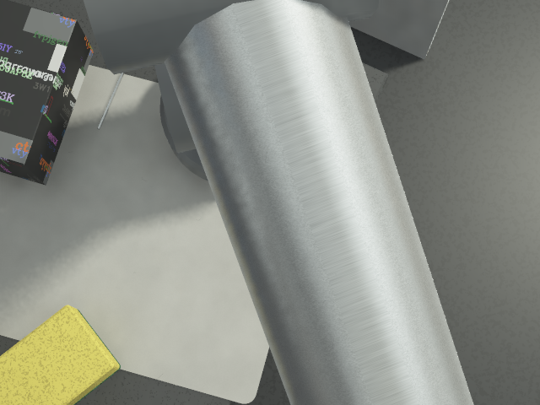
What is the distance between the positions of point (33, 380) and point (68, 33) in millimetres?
287

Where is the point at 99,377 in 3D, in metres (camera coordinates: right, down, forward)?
(-0.138, 0.142, 0.810)

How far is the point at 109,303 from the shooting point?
33.77 inches

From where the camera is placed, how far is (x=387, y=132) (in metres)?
1.509

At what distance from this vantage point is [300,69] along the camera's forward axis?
371mm

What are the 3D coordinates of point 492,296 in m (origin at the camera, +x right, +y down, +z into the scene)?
(0.325, 0.138, 1.457)

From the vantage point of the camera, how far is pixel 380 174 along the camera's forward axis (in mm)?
391

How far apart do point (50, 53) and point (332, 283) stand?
0.507 metres

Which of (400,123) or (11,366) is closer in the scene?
(11,366)

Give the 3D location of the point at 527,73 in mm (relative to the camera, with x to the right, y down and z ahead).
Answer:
(395, -197, 1525)

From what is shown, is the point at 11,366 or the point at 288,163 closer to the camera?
the point at 288,163

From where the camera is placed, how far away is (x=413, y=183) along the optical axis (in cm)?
149.3

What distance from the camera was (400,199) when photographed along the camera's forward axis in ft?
1.319

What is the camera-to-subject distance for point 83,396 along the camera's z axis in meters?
0.830

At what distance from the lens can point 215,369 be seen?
0.845 metres

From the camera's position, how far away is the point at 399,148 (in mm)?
1504

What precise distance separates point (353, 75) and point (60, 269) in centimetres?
53.5

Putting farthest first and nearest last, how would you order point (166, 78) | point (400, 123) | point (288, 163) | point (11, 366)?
1. point (400, 123)
2. point (11, 366)
3. point (166, 78)
4. point (288, 163)

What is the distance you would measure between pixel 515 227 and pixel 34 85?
87.5 cm

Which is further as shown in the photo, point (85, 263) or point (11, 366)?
point (85, 263)

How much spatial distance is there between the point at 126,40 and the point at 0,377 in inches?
20.14

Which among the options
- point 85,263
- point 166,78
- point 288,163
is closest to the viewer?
point 288,163

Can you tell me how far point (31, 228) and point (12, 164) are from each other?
0.239 ft
